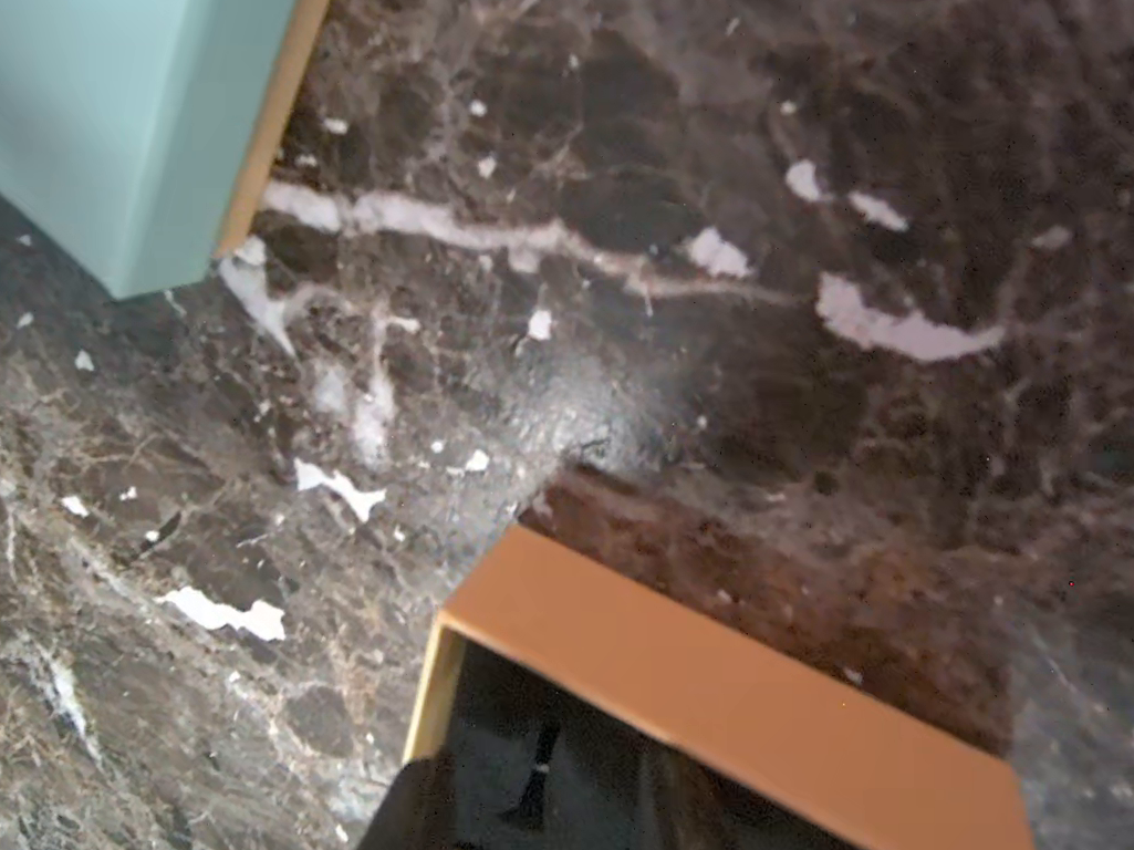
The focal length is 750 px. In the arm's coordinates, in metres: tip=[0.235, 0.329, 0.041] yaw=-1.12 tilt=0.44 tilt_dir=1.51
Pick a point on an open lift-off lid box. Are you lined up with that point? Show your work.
Open lift-off lid box: pixel (726, 645)
Going straight down, the gripper lands at: (570, 735)
Offset right in the picture ~ 0.019 m
Offset up in the picture ~ 0.012 m
Picture right, in the arm's axes = (cos(yaw), sin(yaw)) = (cos(-1.12), sin(-1.12)) = (0.436, -0.900)
Picture up, in the arm's axes = (-sin(yaw), cos(yaw)) = (0.900, 0.436)
Move = offset right * picture right + offset up * picture up = 0.019 * (0.436, -0.900) + 0.012 * (0.900, 0.436) = (0.019, -0.012) m
New position = tip + move = (0.235, 0.329) + (0.019, -0.012) = (0.254, 0.317) m
Length of the move = sqrt(0.019**2 + (-0.012)**2) = 0.022 m
Lined up (within 0.02 m)? 0.022 >= 0.02, so no
